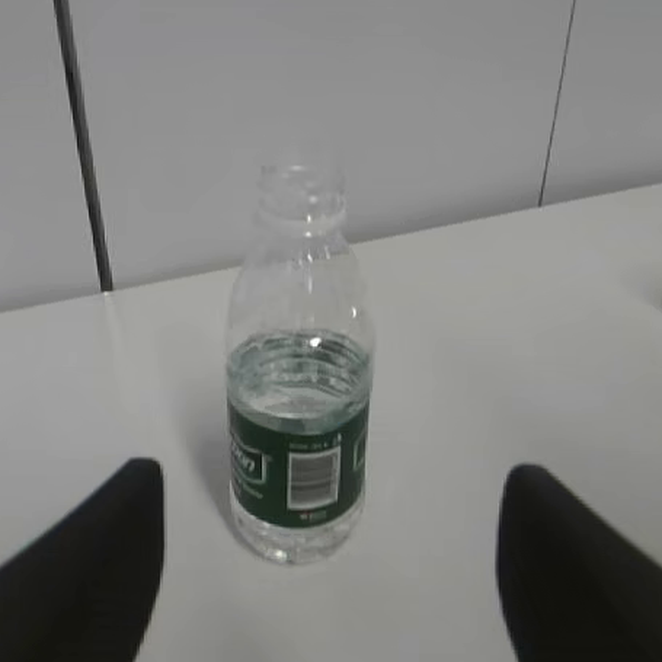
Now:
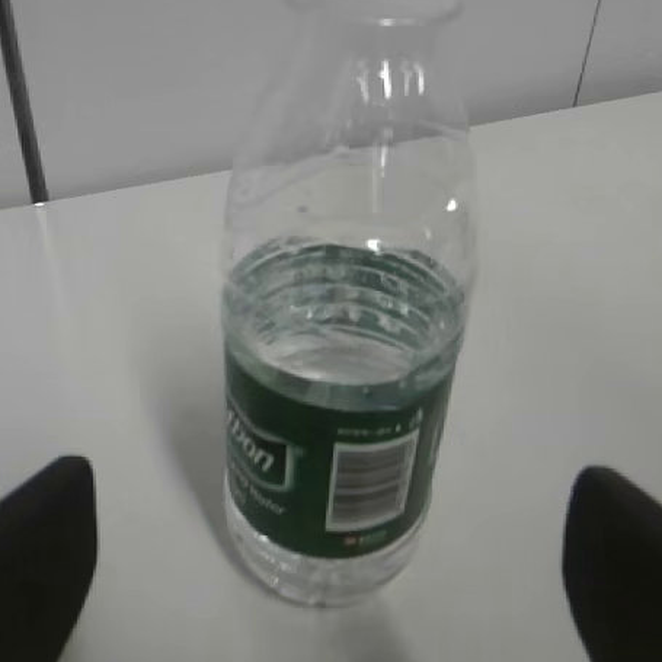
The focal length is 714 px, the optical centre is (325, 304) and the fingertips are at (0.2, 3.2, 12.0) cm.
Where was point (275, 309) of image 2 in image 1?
[254, 376]
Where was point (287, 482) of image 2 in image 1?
[263, 477]
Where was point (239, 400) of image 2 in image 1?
[235, 429]
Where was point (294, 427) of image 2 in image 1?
[265, 443]
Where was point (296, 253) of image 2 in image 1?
[264, 344]
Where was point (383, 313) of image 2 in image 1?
[316, 375]
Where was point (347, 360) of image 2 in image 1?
[294, 404]
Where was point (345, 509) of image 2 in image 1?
[298, 495]
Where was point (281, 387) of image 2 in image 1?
[257, 420]
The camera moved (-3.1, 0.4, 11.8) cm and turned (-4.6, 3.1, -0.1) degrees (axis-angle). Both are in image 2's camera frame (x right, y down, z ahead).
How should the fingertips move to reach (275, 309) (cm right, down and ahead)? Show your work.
In image 1: (254, 376)
Lens distortion: small
With the camera's turn undone = (254, 376) rotated by (4.6, -3.1, 0.1) degrees = (215, 319)
Disparity in x = 215 − 275 = -60 px
Pixels from centre = 215 − 325 = -110 px
Depth = (focal length × move right − pixels from centre × move ahead) / disparity = (714 × (-3.1) − (-110) × 11.8) / (-60) = (-2213.4 − (-1298)) / (-60) = -915.4 / (-60) = 15.3 cm
Right of the camera = (x − centre x) × depth / focal length = (275 − 325) × 15.3 / 714 = -1.1 cm
Down from the camera = (y − centre y) × depth / focal length = (309 − 304) × 15.3 / 714 = 0.1 cm
From the fingertips = (right, down, depth) − fingertips = (-1.1, 0.1, 15.3) − (0.2, 3.2, 12.0) = (-1.3, -3.1, 3.3) cm
Between the fingers? no
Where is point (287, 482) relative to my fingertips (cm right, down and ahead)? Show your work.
In image 1: (263, 477)
Lens distortion: small
With the camera's turn undone = (263, 477) rotated by (4.6, -3.1, 0.1) degrees = (225, 418)
Disparity in y = 418 − 482 = -64 px
Pixels from centre = 418 − 304 = 114 px
Depth = (focal length × move down − pixels from centre × move ahead) / disparity = (714 × 0.4 − 114 × 11.8) / (-64) = (285.6 − 1345.2) / (-64) = -1059.6 / (-64) = 16.6 cm
Right of the camera = (x − centre x) × depth / focal length = (287 − 325) × 16.6 / 714 = -0.9 cm
Down from the camera = (y − centre y) × depth / focal length = (482 − 304) × 16.6 / 714 = 4.1 cm
From the fingertips = (right, down, depth) − fingertips = (-0.9, 4.1, 16.6) − (0.2, 3.2, 12.0) = (-1.1, 0.9, 4.6) cm
Between the fingers? no
